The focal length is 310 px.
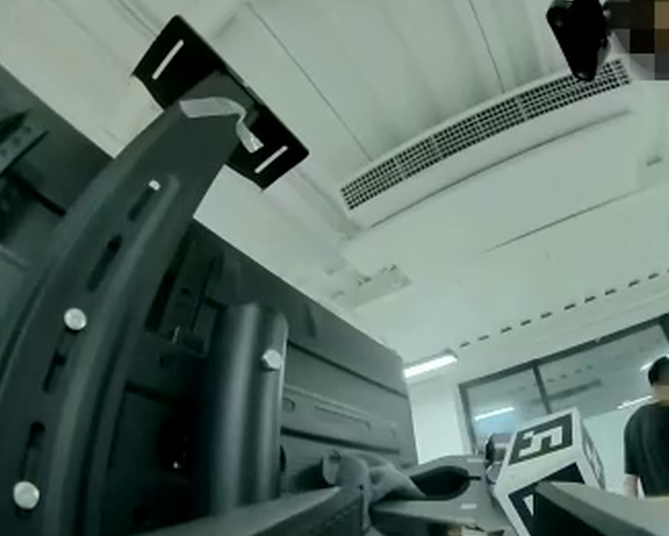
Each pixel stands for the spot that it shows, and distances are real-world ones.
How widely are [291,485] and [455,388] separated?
11.889ft

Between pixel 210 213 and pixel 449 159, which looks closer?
pixel 449 159

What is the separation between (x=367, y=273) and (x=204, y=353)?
5.523 feet

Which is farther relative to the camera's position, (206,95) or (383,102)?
(383,102)

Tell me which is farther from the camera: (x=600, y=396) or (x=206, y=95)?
(x=600, y=396)

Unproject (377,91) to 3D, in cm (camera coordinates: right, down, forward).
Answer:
(15.4, -81.4, 141.0)

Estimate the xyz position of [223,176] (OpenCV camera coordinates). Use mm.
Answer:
(-603, -493, 1771)

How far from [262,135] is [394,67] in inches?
45.16

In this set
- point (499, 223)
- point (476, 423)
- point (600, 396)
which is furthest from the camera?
point (476, 423)

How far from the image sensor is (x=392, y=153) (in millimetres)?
1408

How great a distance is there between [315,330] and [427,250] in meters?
1.361

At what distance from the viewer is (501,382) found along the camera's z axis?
3127mm

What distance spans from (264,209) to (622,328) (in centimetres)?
358.2

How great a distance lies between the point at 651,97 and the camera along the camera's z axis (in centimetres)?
107.3

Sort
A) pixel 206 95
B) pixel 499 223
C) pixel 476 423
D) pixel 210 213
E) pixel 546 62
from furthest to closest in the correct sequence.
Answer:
pixel 476 423
pixel 210 213
pixel 499 223
pixel 546 62
pixel 206 95

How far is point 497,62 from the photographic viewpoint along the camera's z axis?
3.975 ft

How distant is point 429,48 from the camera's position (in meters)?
1.232

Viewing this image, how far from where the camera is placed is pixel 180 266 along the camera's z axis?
0.323 metres

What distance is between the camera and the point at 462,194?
55.84 inches

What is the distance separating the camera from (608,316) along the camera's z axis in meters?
2.384

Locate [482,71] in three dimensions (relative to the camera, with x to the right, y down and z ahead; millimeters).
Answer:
(593, -936, 1256)

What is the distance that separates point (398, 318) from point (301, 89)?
6.665 ft

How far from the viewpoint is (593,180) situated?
1.225 meters
